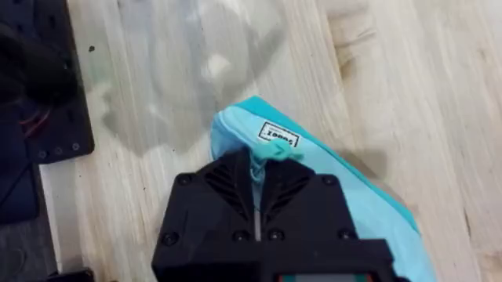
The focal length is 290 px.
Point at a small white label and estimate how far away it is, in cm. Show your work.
Position in the image: (272, 131)
Opposite edges: (261, 128), (297, 144)
Apparent span = √((297 - 261)² + (144 - 128)²) = 39 px
Physical span ≈ 2.9 cm
Depth = focal length · physical span / apparent span = 290 · 2.9 / 39 = 21.6 cm
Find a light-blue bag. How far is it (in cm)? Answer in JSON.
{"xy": [249, 124], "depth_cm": 21.4}
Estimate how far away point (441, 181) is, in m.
0.30
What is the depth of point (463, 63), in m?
0.30
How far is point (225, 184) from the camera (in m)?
0.17
